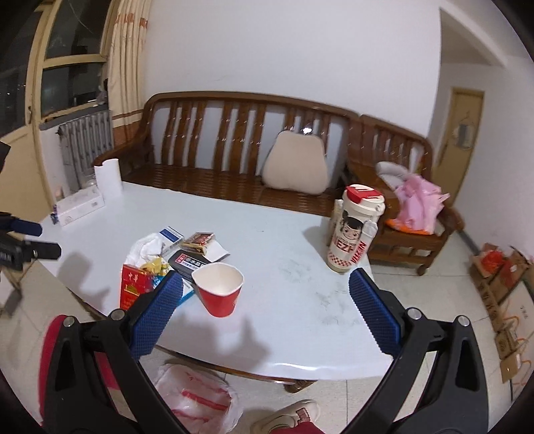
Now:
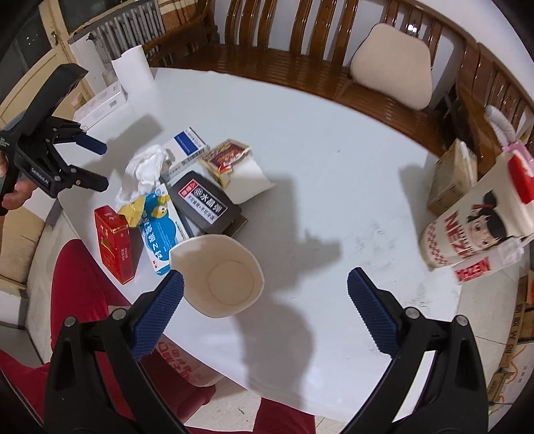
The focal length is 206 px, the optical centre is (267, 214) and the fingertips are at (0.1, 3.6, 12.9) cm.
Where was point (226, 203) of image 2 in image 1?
[207, 263]
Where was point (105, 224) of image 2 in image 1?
[135, 271]
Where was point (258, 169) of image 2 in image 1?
[219, 244]
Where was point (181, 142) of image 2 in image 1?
[165, 235]
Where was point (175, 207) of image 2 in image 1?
[174, 269]
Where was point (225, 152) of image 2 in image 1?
[199, 237]
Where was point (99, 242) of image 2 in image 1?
[122, 290]
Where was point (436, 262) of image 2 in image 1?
[341, 266]
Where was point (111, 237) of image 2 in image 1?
[141, 280]
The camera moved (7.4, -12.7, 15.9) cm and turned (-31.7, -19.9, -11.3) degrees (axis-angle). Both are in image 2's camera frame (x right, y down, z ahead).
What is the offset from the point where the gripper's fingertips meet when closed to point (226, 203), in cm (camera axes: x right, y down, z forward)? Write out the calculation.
Match in image 1: (207, 263)
Lens distortion: small
With the camera's turn undone = (207, 263) rotated by (31.7, 19.9, 11.3) degrees = (284, 140)
Shift in y = 140 − 203 = -63 px
Pixels from centre = 140 − 214 = -74 px
Depth = (focal length × move down − pixels from centre × move ahead) ÷ shift = (206 × (-12.7) − (-74) × 15.9) ÷ (-63) = (-2616.2 − (-1176.6)) ÷ (-63) = -1439.6 ÷ (-63) = 22.9 cm
Right of the camera = (x − centre x) × depth ÷ focal length = (226 − 267) × 22.9 ÷ 206 = -4.6 cm
Down from the camera = (y − centre y) × depth ÷ focal length = (203 − 214) × 22.9 ÷ 206 = -1.2 cm
Offset = (right, down, depth) − fingertips = (-4.6, -1.2, 22.9) − (0.1, 3.6, 12.9) = (-4.7, -4.8, 10.0) cm
Between the fingers? no
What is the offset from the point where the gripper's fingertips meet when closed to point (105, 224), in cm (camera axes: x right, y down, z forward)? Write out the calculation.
Match in image 1: (135, 271)
Lens distortion: too large to triangulate
Depth by eye ≈ 17.7 cm
Right of the camera ≈ -18.2 cm
Down from the camera ≈ 1.1 cm
Offset = (right, down, depth) − fingertips = (-18.2, 1.1, 17.7) − (0.1, 3.6, 12.9) = (-18.3, -2.5, 4.8) cm
Between the fingers? no
